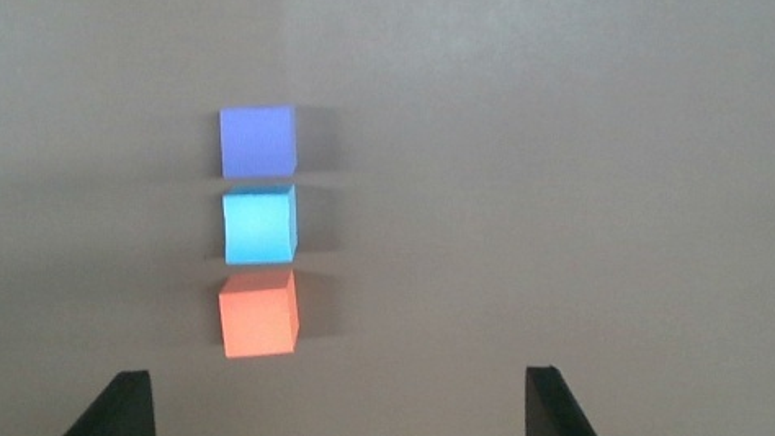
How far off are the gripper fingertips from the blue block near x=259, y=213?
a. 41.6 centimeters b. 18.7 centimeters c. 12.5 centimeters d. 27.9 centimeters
a
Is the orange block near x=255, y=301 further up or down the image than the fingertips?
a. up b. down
a
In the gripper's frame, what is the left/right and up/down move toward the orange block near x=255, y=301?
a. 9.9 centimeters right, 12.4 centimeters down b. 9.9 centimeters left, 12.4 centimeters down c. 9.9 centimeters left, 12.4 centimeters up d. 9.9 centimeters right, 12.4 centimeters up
b
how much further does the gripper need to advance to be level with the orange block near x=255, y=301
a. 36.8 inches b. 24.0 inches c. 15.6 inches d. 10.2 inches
c
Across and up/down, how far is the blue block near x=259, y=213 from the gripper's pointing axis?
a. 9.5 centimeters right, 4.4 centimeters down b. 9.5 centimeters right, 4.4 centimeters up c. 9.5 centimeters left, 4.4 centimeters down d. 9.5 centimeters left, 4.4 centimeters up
c
